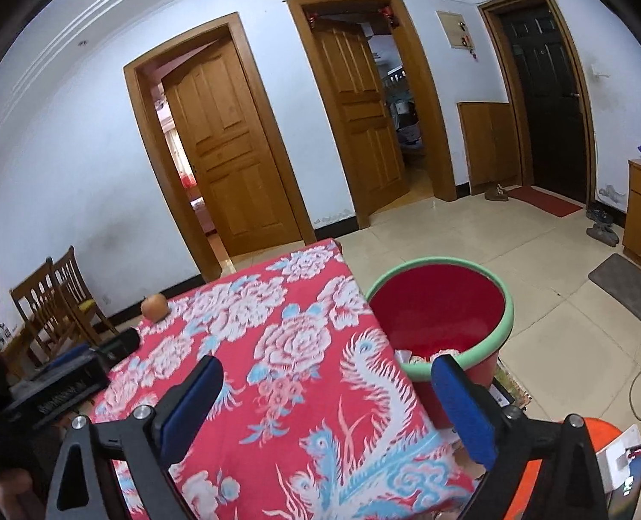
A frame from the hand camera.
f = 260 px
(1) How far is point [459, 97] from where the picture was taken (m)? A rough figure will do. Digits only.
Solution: 1.74
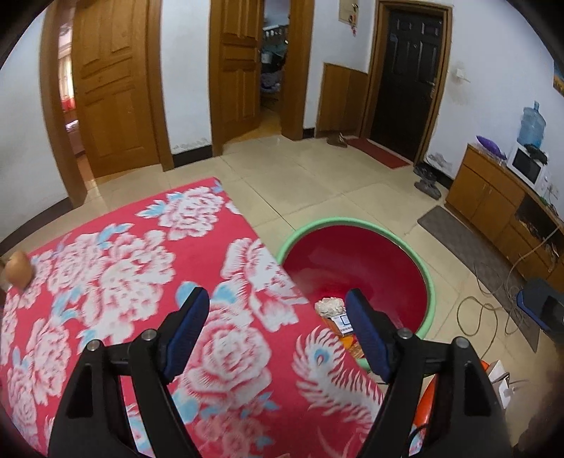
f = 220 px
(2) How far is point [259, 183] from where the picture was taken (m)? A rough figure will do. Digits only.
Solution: 1.46
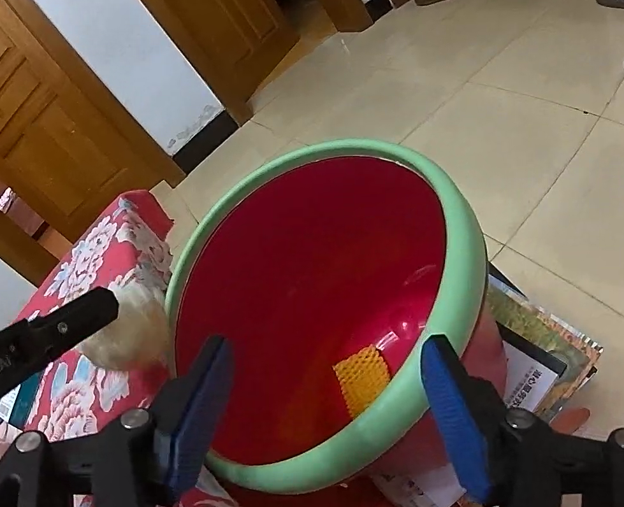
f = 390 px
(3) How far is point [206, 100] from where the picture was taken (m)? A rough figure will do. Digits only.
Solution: 1.73
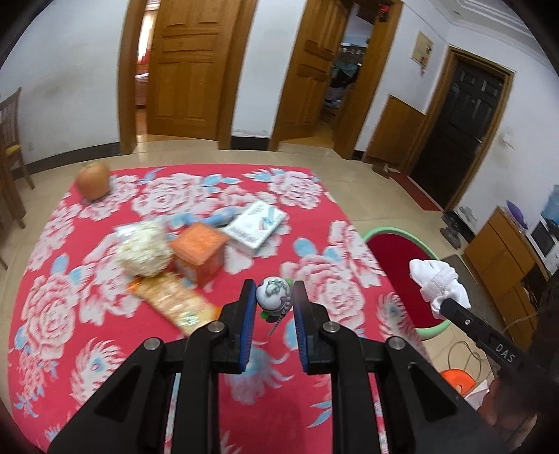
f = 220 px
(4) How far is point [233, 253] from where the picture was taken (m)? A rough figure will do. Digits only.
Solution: 0.27
